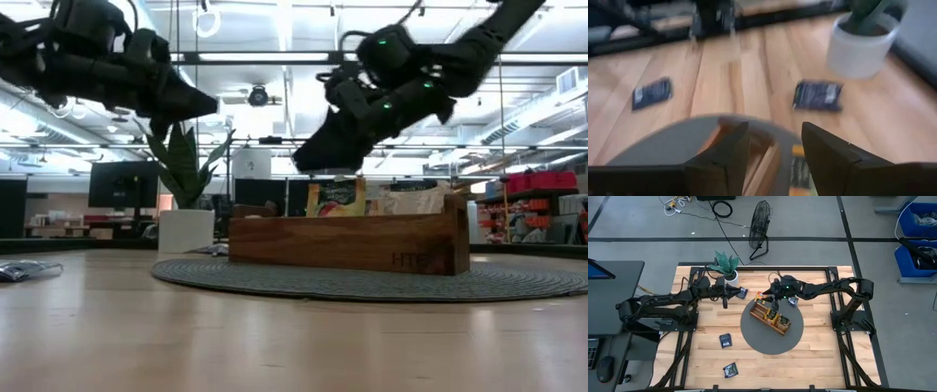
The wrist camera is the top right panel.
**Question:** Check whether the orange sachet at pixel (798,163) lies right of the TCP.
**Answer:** yes

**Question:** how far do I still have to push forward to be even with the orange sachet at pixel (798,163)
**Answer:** 3 inches

